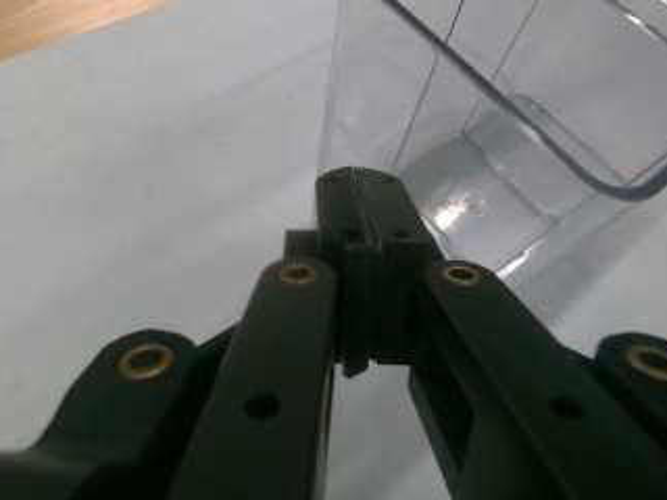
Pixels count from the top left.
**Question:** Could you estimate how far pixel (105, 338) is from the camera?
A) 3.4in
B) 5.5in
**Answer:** B

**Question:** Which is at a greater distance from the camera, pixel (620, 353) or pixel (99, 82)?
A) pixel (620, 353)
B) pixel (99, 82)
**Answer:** B

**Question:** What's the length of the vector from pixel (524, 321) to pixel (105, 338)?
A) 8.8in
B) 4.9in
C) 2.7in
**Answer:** B

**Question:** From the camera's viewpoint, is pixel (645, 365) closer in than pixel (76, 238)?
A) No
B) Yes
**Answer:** B

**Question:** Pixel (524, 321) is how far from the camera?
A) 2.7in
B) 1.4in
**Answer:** A

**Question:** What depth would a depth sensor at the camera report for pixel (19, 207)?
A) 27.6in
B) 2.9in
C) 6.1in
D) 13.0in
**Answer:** C

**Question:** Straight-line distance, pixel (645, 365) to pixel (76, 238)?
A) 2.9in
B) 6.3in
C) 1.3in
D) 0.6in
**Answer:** B

